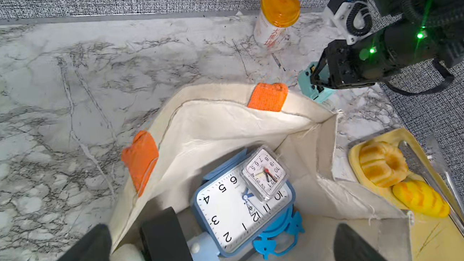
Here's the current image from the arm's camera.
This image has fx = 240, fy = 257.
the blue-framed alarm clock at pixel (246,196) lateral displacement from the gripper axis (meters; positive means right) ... +0.044
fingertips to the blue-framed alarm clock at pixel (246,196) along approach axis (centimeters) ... 19.9
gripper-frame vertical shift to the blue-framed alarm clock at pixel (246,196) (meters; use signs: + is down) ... +0.196
